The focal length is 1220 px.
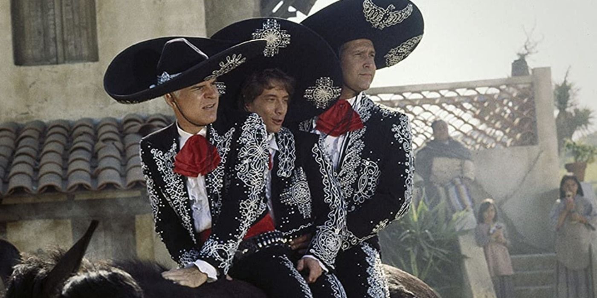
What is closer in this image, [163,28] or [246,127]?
[246,127]

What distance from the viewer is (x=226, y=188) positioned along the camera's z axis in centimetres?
492

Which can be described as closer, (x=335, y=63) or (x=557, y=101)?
(x=335, y=63)

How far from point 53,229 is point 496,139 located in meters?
6.99

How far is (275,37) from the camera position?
5.39 metres

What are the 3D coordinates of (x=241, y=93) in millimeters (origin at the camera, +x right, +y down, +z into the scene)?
(-248, -245, 5371)

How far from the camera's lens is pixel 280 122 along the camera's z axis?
206 inches

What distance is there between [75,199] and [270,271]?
711 centimetres

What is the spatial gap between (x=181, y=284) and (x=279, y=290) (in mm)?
443

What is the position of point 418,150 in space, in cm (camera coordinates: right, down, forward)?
(151, 1, 1535)

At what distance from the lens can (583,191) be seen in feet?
50.5

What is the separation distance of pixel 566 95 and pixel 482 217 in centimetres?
393

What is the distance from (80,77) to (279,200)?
326 inches

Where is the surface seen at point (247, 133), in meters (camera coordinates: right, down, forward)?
(-0.21, -0.06, 4.96)

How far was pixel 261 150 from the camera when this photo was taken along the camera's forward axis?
4.95 m

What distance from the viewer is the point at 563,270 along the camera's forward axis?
601 inches

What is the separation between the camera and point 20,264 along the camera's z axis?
418 centimetres

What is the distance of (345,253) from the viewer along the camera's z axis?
18.1ft

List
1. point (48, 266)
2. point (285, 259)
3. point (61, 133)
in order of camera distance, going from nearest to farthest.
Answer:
point (48, 266)
point (285, 259)
point (61, 133)

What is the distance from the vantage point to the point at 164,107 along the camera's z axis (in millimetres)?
12758

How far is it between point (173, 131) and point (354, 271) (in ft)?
3.45

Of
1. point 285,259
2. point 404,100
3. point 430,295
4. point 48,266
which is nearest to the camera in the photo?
point 48,266

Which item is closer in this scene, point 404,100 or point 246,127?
point 246,127
